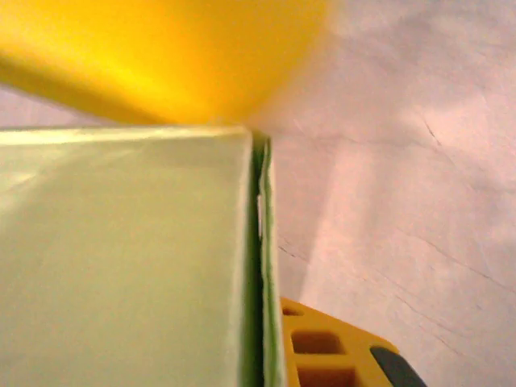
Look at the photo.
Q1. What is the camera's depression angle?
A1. roughly 55 deg

